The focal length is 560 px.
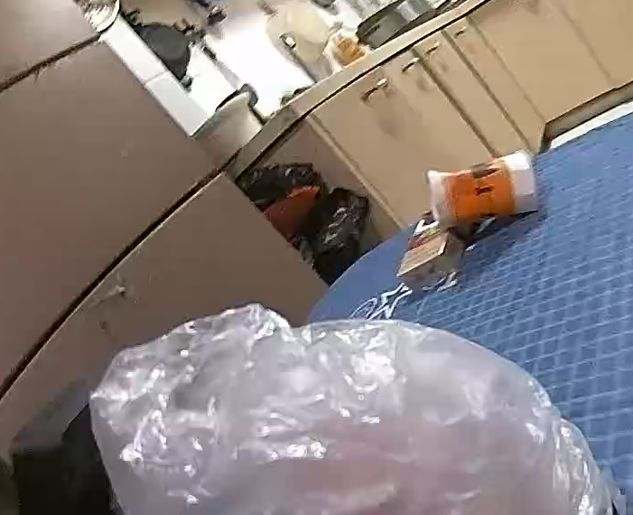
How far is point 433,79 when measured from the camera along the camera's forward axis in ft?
5.88

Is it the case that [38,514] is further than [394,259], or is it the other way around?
[394,259]

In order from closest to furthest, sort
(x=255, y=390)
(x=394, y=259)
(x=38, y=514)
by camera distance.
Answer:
(x=255, y=390)
(x=38, y=514)
(x=394, y=259)

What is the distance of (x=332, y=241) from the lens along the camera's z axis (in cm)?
124.6

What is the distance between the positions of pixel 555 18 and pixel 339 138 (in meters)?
1.48

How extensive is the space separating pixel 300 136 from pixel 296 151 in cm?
3.9

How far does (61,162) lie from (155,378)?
2.467 ft

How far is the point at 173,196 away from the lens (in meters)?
0.85

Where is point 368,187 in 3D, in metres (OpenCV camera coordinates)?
(0.118, -0.165, 1.300)

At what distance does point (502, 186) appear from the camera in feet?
1.43

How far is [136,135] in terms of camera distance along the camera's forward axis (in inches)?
33.38

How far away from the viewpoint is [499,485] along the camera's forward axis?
0.281 ft

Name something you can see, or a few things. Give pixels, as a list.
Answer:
- crumpled clear plastic bag (340,456)

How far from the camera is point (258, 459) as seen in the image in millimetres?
87

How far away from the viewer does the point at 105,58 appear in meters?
0.86

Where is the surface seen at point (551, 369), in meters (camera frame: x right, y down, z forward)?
(0.119, 0.055, 0.258)

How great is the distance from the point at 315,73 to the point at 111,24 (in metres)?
0.96

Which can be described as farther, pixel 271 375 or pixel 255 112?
pixel 255 112
